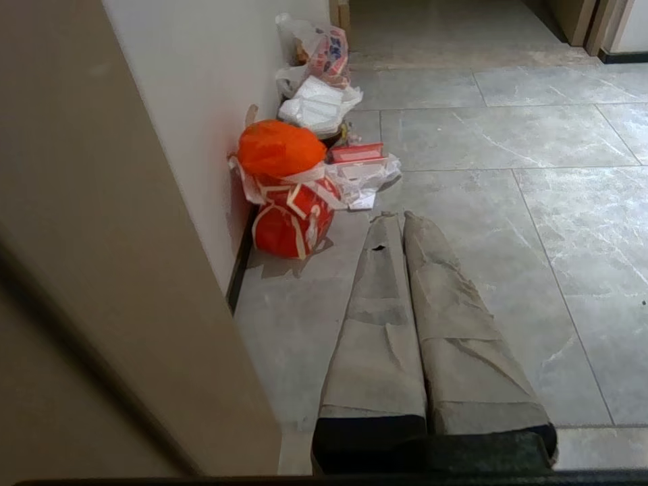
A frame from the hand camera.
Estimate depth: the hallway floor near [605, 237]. 108.8 centimeters
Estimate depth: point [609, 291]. 96.4 centimeters
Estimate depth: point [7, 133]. 23.4 centimeters
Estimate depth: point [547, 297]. 97.1 centimeters
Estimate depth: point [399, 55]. 206.0 centimeters
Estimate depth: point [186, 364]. 42.6 centimeters
